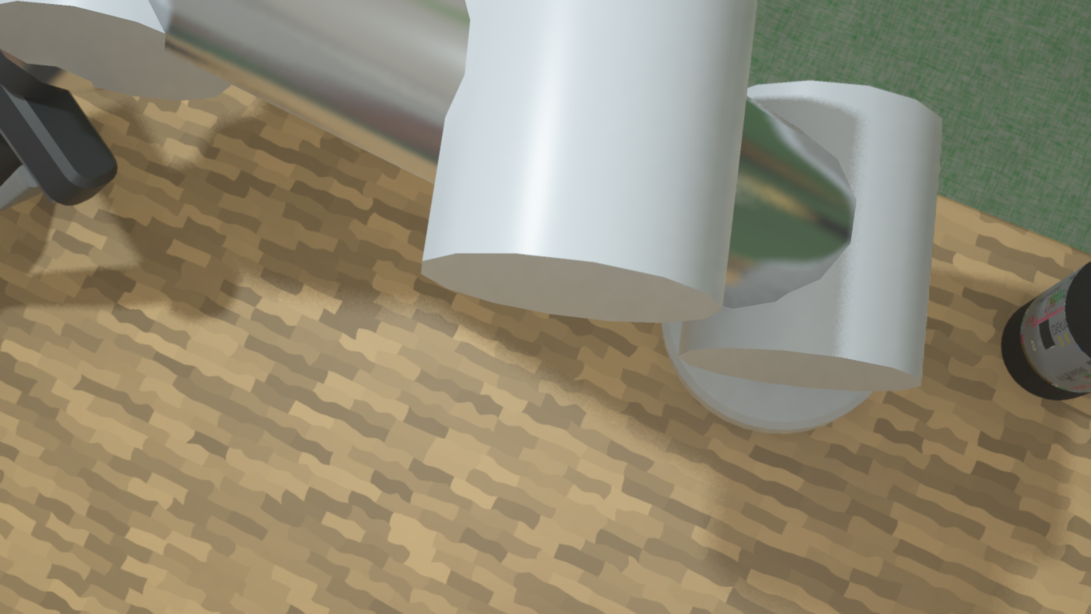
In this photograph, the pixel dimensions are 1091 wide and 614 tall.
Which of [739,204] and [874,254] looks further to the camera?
[874,254]

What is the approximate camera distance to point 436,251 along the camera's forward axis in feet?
1.236

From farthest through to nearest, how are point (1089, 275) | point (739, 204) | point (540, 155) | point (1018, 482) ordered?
1. point (1018, 482)
2. point (1089, 275)
3. point (739, 204)
4. point (540, 155)

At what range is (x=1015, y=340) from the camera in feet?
2.138

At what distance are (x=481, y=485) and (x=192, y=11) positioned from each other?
34.7 cm

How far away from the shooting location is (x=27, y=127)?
0.571m

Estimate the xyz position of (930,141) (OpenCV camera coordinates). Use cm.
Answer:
(16.0, -6.9, 49.1)

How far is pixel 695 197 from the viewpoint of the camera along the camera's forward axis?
0.369m

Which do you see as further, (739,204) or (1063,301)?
(1063,301)

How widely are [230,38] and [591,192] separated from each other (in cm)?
17.0

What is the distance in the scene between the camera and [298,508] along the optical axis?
2.321 ft

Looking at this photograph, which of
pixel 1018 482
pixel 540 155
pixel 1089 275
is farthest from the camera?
pixel 1018 482

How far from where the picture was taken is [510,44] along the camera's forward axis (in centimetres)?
37.2

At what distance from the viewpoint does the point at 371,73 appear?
0.405 meters

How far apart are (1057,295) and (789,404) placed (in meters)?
0.149

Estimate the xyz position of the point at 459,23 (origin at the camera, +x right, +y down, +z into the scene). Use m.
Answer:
(-0.029, -0.094, 0.393)

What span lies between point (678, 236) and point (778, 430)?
32.4 centimetres

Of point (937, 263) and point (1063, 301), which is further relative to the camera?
point (937, 263)

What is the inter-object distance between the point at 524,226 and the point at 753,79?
122.3 centimetres

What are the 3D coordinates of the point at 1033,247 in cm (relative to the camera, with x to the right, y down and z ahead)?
(28.5, -3.5, 68.8)

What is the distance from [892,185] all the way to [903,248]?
0.085ft

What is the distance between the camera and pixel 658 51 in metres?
0.365

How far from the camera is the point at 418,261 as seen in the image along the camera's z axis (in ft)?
2.388
